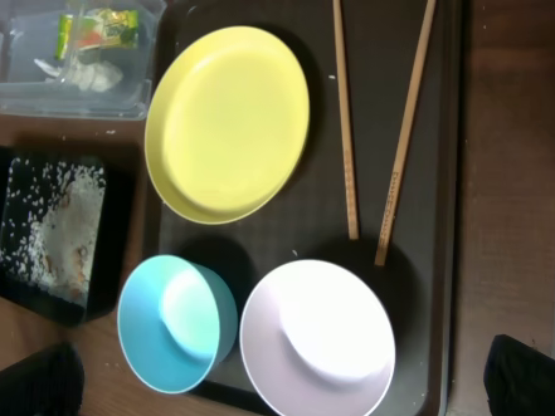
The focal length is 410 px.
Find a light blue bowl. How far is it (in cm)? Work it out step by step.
Pixel: (176, 312)
Edge pixels: (129, 364), (218, 275)
Size in pixels = sqrt((218 - 129)^2 + (364 - 275)^2) = 126 px
Physical size: about 11.8 cm
Distance from the camera = focal length * physical size / size in pixels = 410 * 11.8 / 126 = 38.4 cm
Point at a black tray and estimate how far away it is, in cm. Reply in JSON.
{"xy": [295, 230], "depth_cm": 35.3}
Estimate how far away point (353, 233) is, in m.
0.326
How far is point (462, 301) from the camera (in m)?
0.289
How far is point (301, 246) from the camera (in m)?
0.349
